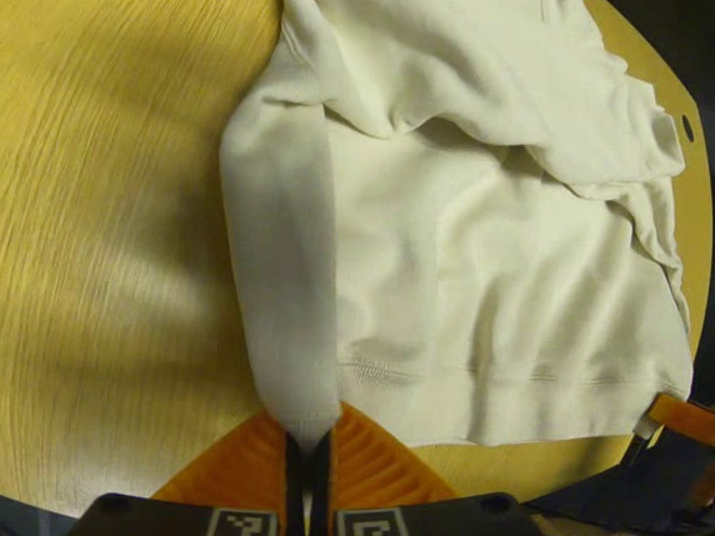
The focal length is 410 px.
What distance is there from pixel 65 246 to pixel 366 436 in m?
0.142

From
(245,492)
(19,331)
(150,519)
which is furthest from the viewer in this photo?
(19,331)

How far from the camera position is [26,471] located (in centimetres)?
11.9

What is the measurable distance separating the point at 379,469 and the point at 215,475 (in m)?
0.046

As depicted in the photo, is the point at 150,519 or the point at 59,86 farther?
the point at 59,86

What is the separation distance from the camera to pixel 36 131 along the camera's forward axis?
0.395 ft

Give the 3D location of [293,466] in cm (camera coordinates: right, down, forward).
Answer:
(-1.7, 6.7, 10.4)

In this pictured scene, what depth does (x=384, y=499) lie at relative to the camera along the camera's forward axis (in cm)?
8.9

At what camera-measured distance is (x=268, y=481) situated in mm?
93

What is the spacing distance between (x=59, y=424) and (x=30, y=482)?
0.173ft

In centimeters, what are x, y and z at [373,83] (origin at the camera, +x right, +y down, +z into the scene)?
(1.1, -11.2, 19.4)

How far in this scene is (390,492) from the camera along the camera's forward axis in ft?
0.301

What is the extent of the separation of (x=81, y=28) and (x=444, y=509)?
0.247 metres

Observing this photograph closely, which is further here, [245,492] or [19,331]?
[19,331]

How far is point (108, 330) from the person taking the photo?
0.141 meters

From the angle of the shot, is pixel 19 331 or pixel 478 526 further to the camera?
pixel 19 331

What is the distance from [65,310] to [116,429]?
6.5 cm

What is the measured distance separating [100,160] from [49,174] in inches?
0.96

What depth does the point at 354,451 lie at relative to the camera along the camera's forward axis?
0.373 ft

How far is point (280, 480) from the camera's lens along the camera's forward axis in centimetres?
9.4

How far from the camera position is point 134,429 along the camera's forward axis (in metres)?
0.146

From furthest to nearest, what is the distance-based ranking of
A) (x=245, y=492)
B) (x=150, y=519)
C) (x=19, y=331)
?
(x=19, y=331) > (x=245, y=492) > (x=150, y=519)

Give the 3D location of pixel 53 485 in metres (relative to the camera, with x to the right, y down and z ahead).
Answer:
(-0.143, 0.128, 0.125)
